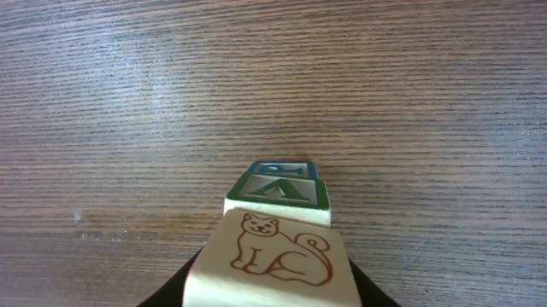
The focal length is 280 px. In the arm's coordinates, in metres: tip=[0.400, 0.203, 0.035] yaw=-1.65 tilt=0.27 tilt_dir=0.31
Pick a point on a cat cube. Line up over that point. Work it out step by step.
Cat cube: at (273, 251)
Spot straight below the gripper: (280, 206)
Error right in the image ≈ 0.003 m
Error up in the image ≈ 0.015 m, after correcting for the viewing angle (in raw pixels, the point is below the landing spot)
Image right, in the arm's axes = (cos(yaw), sin(yaw)) = (cos(-1.65), sin(-1.65)) = (-0.079, -0.997)
Image up, in the arm's axes = (-sin(yaw), cos(yaw)) = (0.997, -0.079)
Move = error right × image right + error up × image up = 0.003 × (-0.079, -0.997) + 0.015 × (0.997, -0.079) = (0.015, -0.004) m
Target = tip + move = (0.400, 0.203) + (0.015, -0.004) = (0.415, 0.199) m
Distance to move = √(0.015² + (-0.004)²) = 0.016 m
Lined up before moving (within 0.02 m)? 0.016 < 0.02, so yes
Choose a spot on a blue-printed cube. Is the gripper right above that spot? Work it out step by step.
Blue-printed cube: at (284, 167)
Spot straight below the gripper: (280, 206)
Error right in the image ≈ 0.002 m
Error up in the image ≈ 0.022 m
Image right, in the arm's axes = (cos(yaw), sin(yaw)) = (cos(-1.65), sin(-1.65)) = (-0.079, -0.997)
Image up, in the arm's axes = (-sin(yaw), cos(yaw)) = (0.997, -0.079)
Move = error right × image right + error up × image up = 0.002 × (-0.079, -0.997) + 0.022 × (0.997, -0.079) = (0.022, -0.004) m
Target = tip + move = (0.400, 0.203) + (0.022, -0.004) = (0.422, 0.199) m
Distance to move = √(0.022² + (-0.004)²) = 0.022 m
Lined up (within 0.02 m)? 0.022 ≥ 0.02, so no
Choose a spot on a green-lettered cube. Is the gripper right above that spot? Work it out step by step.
Green-lettered cube: at (278, 189)
Spot straight below the gripper: (280, 206)
Error right in the image ≈ 0.002 m
Error up in the image ≈ 0.021 m
Image right, in the arm's axes = (cos(yaw), sin(yaw)) = (cos(-1.65), sin(-1.65)) = (-0.079, -0.997)
Image up, in the arm's axes = (-sin(yaw), cos(yaw)) = (0.997, -0.079)
Move = error right × image right + error up × image up = 0.002 × (-0.079, -0.997) + 0.021 × (0.997, -0.079) = (0.021, -0.004) m
Target = tip + move = (0.400, 0.203) + (0.021, -0.004) = (0.421, 0.199) m
Distance to move = √(0.021² + (-0.004)²) = 0.021 m
Lined up (within 0.02 m)? 0.021 ≥ 0.02, so no
